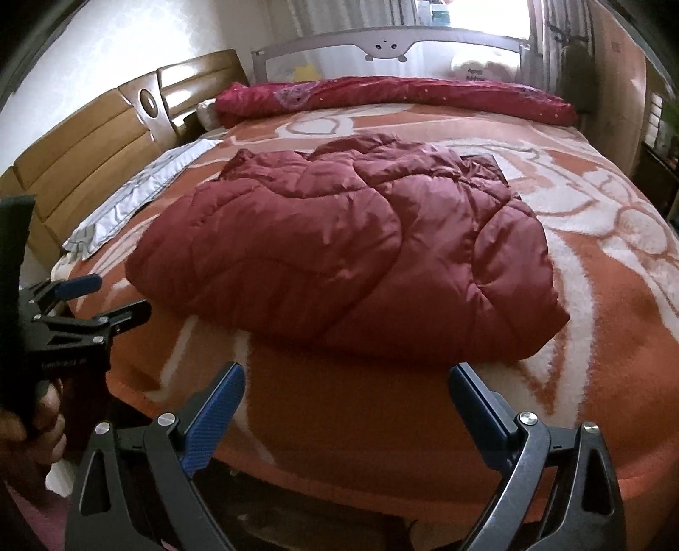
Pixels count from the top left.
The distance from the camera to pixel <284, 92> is 963 millimetres.
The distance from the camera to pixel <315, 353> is 228 millimetres.
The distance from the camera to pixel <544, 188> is 374 millimetres.
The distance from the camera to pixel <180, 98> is 934 millimetres.
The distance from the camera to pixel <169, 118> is 913 millimetres.
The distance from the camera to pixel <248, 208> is 232 millimetres.
